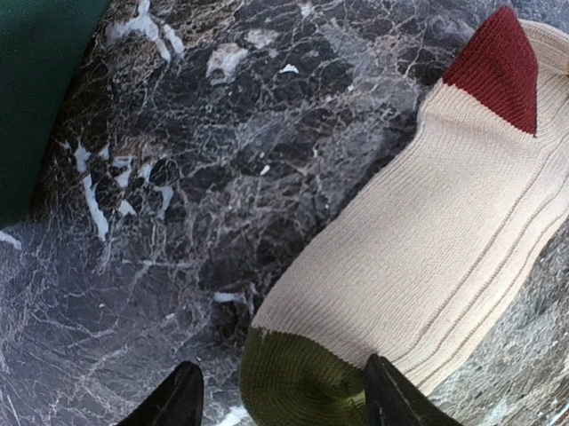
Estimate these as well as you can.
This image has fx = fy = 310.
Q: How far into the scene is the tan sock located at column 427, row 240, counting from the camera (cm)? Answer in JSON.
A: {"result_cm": 9.3}
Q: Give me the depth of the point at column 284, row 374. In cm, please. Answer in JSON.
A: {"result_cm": 9.1}
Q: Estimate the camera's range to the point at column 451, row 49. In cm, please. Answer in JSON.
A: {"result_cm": 9.0}
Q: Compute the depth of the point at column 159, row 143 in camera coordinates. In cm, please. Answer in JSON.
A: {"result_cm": 10.0}
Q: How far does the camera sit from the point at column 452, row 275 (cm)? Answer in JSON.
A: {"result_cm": 9.3}
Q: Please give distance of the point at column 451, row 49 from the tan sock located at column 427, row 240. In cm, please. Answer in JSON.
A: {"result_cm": 7.2}
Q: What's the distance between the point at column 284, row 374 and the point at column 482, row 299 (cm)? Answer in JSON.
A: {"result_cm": 7.8}
